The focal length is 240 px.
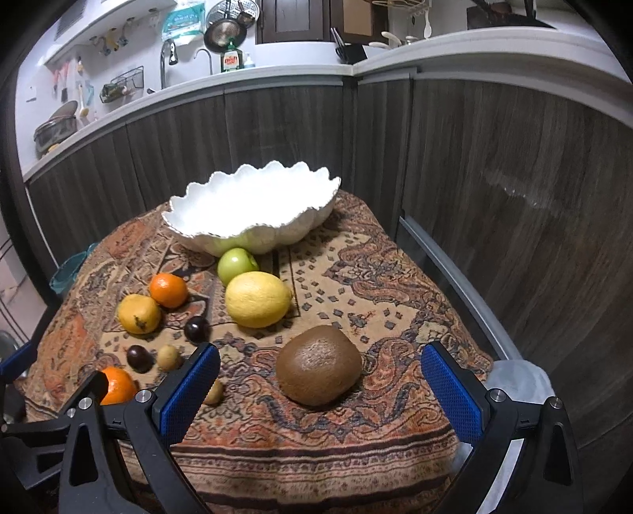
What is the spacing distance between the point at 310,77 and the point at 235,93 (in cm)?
24.9

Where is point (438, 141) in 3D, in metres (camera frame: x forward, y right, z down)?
(0.348, 0.208, -0.229)

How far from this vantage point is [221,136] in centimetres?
69.0

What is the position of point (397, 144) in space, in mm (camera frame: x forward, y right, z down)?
(487, 177, -293)

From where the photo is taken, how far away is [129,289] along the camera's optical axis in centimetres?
26.6

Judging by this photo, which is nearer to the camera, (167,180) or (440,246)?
(440,246)

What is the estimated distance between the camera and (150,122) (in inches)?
22.85

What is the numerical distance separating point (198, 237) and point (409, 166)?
1.439 ft

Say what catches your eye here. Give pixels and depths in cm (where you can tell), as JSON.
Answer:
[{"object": "wall", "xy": [189, 53]}, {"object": "patterned-cloth desk", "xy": [376, 284], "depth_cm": 27.5}, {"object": "white scalloped ceramic bowl", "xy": [253, 206], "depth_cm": 44.6}, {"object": "brown fuzzy kiwi", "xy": [318, 364], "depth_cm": 15.5}]

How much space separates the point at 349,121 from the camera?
2.401 ft

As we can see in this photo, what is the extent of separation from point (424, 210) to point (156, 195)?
3.015ft

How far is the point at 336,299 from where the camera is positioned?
0.26 m

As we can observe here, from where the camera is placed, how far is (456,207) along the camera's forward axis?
1.138 feet

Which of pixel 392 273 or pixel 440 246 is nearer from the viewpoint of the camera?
pixel 392 273

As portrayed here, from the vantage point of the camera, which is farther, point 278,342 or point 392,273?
point 392,273

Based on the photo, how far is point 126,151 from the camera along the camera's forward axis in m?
0.61

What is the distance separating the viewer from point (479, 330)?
0.32 m

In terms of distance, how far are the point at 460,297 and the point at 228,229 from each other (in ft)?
1.35
